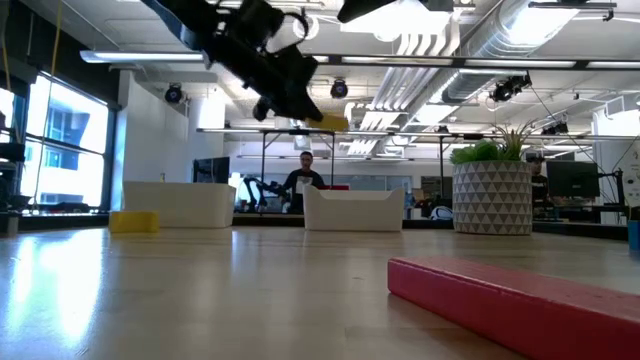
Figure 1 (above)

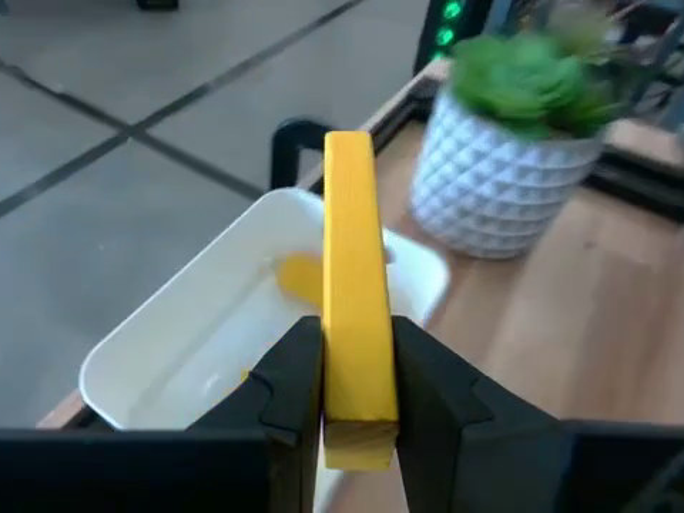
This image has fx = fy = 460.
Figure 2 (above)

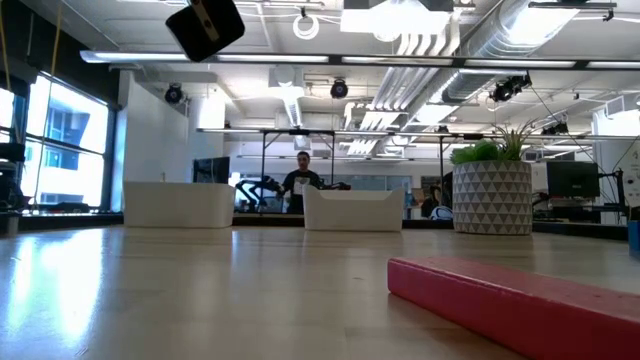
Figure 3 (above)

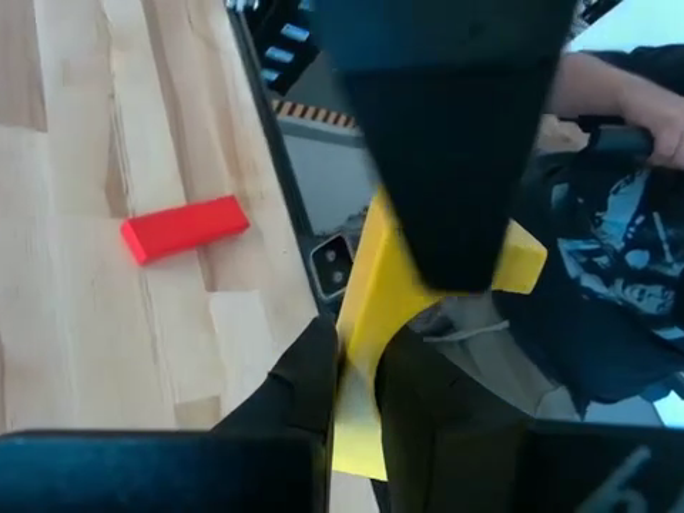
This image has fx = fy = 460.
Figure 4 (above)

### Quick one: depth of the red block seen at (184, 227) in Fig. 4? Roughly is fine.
~322 millimetres

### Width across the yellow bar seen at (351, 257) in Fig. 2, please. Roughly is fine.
~15 millimetres

